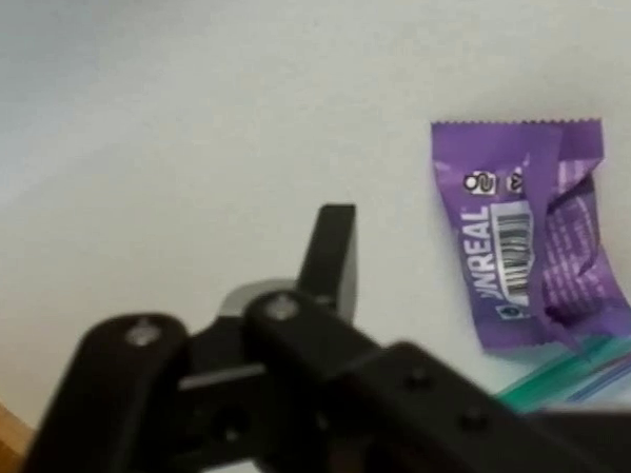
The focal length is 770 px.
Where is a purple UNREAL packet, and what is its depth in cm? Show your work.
Pixel: (512, 165)
Opposite edges: (455, 242), (597, 219)
Size in the image = √((597 - 455)² + (242 - 219)²) = 144 px
Physical size ≈ 4.0 cm
Distance from the camera = focal length · physical size / size in the image = 770 · 4.0 / 144 = 21.4 cm
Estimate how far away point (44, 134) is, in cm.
24.0
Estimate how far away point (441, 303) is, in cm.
24.1
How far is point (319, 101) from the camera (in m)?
0.225
